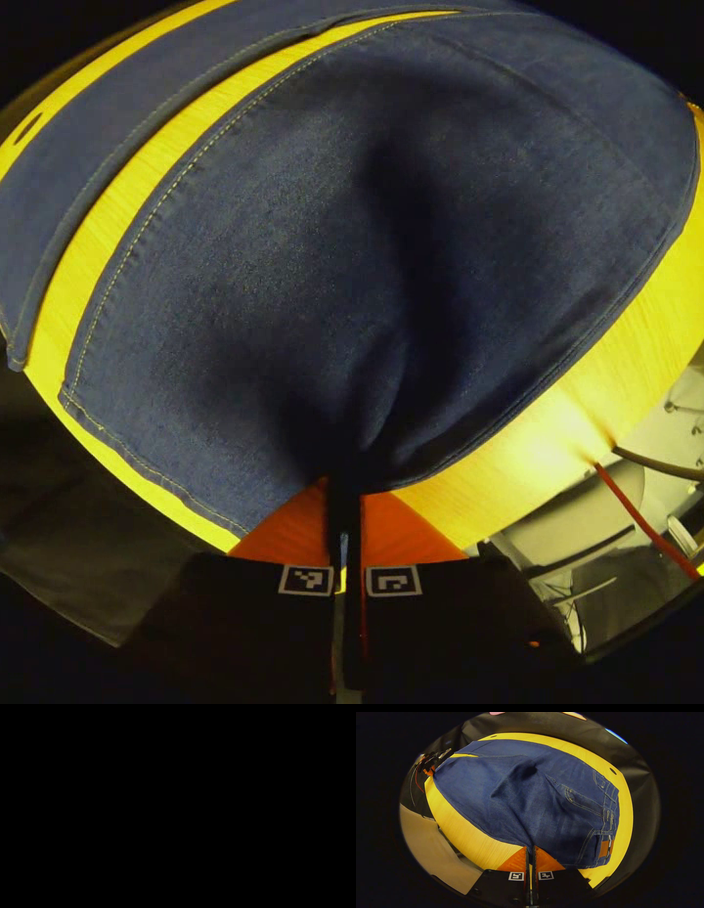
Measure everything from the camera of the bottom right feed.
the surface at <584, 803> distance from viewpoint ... 18 centimeters
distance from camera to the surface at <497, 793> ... 17 centimeters
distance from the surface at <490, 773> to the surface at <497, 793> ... 8 centimeters
